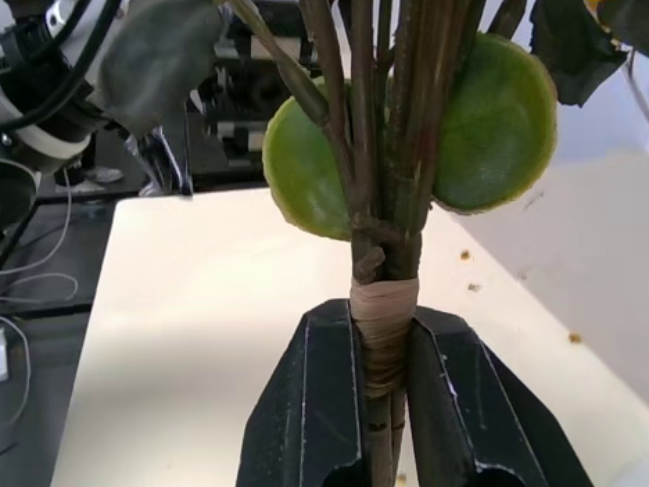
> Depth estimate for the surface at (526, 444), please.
6.2 centimeters
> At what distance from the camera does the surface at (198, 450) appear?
34.7 centimeters
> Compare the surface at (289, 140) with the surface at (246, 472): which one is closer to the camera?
the surface at (246, 472)
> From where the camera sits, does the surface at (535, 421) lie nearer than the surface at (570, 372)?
yep
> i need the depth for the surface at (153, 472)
33.2 centimeters
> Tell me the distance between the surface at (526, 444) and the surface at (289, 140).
5.8 centimeters
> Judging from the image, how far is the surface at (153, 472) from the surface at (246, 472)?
31.1 centimeters
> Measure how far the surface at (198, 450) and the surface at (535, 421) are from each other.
32.1 centimeters
